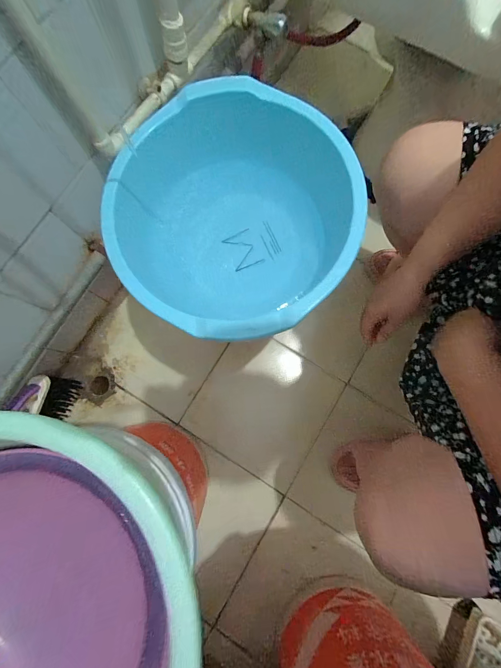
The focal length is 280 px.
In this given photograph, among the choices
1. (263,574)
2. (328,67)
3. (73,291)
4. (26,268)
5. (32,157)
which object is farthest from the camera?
(328,67)

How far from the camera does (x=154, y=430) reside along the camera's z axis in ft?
2.030

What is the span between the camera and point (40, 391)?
0.601 meters

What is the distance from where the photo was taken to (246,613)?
1.932 feet

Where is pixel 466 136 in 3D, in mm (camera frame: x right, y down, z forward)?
(268, -245, 353)

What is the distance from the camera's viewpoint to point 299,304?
35.7cm

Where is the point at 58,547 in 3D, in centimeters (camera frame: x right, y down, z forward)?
(-16.1, 17.9, 23.9)

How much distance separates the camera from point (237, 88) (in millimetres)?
394

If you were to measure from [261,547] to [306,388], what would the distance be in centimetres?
36.3

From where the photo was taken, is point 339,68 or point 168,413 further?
point 339,68

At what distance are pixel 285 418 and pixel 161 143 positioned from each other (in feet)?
2.017

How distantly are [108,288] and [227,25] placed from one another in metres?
0.570

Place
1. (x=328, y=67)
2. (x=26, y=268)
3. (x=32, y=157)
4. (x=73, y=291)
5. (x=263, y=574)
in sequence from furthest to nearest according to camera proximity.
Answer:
(x=328, y=67), (x=263, y=574), (x=73, y=291), (x=26, y=268), (x=32, y=157)

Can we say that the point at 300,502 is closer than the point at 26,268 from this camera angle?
No

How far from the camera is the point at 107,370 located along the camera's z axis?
0.705 m

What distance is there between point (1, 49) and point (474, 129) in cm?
54.9

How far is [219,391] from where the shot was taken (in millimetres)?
712

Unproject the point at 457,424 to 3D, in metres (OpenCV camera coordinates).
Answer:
(0.235, 0.102, 0.323)

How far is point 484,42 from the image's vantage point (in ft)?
1.264

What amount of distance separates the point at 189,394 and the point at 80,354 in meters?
0.289

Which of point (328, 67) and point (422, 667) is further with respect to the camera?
point (328, 67)

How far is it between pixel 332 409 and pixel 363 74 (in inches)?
41.43

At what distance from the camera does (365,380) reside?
70.0 cm
